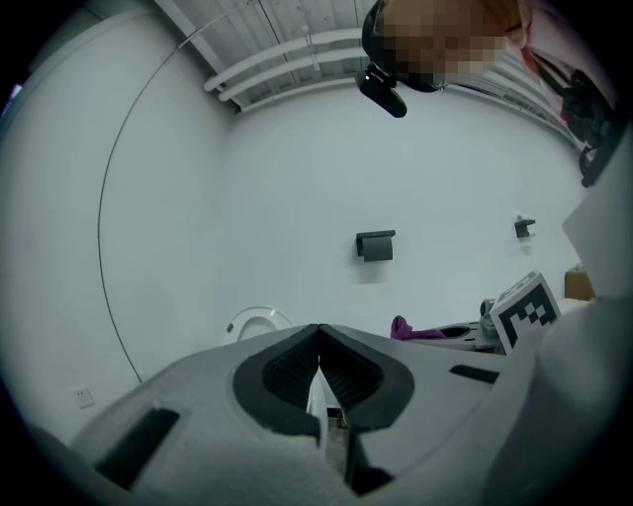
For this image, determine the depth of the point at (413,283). Approximately 0.676 meters.
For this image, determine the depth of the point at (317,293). Approximately 0.775 meters.
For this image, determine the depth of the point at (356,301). Approximately 0.727 meters.
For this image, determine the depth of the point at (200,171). Approximately 0.884 meters.
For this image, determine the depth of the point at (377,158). Approximately 0.792 meters.
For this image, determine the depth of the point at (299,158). Approximately 0.911 meters.
